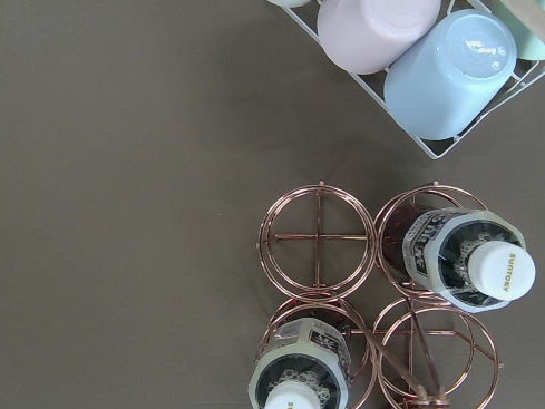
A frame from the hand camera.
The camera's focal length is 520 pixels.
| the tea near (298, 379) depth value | 12.3 in |
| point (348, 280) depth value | 17.5 in |
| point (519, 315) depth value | 18.7 in |
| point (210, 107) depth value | 20.0 in |
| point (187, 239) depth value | 19.9 in |
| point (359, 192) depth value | 19.4 in |
